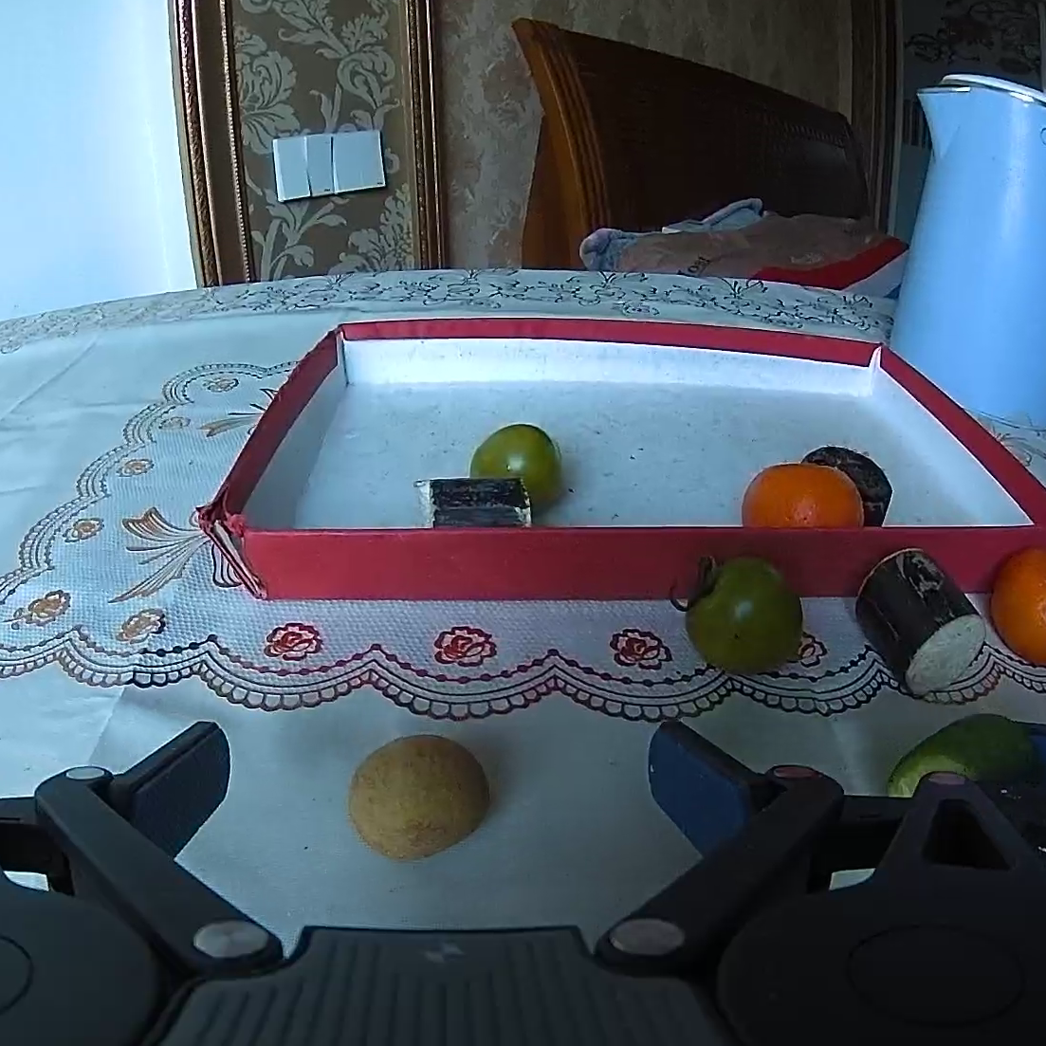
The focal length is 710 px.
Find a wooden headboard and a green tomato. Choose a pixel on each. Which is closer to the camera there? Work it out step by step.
Wooden headboard: at (646, 140), depth ~ 118.1 cm
Green tomato: at (524, 452), depth ~ 25.2 cm
Comparison: 25.2 < 118.1
Answer: green tomato
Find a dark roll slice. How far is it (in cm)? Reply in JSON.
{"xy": [877, 483], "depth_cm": 23.6}
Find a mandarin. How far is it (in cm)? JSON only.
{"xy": [788, 496], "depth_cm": 21.3}
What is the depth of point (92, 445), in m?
0.337
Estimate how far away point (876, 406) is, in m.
0.346
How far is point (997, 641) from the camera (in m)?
0.196
